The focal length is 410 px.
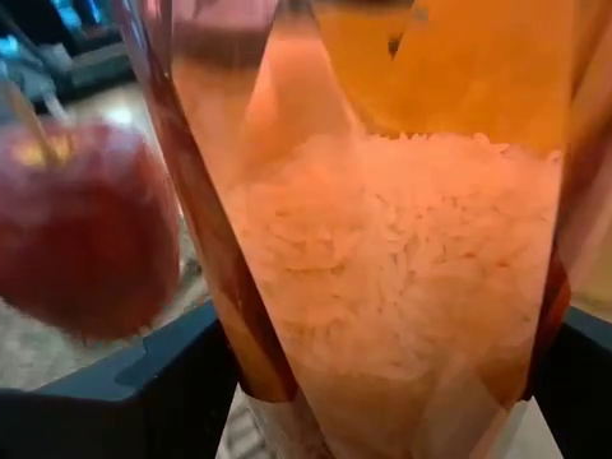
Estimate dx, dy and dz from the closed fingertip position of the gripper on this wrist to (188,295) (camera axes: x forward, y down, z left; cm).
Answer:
(10.1, 1.3, 7.8)

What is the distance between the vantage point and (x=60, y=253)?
146mm

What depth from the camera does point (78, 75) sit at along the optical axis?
0.48 meters

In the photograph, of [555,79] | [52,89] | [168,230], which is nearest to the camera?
[555,79]

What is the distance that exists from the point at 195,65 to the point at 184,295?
175 millimetres

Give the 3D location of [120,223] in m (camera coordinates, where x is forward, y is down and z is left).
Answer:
(0.152, -0.002, 0.065)

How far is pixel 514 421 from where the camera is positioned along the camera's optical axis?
0.247ft

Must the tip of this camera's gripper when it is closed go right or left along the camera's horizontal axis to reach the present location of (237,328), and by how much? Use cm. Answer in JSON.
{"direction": "left", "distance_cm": 3.2}

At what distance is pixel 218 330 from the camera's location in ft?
0.28

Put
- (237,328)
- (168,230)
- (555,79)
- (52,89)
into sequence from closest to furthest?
(555,79) < (237,328) < (168,230) < (52,89)

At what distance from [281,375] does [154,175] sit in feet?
0.39

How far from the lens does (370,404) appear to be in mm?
67

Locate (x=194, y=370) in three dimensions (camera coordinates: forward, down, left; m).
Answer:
(0.075, 0.025, 0.020)

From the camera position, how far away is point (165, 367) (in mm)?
66

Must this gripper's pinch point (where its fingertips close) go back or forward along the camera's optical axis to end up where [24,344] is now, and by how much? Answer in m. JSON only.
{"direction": "forward", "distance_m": 0.103}

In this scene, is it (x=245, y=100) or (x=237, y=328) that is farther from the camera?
(x=237, y=328)

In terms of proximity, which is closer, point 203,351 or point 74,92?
point 203,351

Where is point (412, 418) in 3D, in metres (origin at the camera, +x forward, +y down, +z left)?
(0.068, 0.032, -0.018)

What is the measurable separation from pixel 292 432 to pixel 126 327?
0.12m

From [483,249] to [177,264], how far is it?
0.15 m

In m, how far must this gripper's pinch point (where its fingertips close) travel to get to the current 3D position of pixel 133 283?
0.10

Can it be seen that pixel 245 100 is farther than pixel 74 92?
No

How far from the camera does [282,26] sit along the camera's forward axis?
1.78 inches

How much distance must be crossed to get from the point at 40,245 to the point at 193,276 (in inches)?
3.22

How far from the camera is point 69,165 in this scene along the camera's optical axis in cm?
15.1

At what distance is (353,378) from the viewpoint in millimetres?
65

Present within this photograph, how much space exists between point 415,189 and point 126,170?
0.433ft
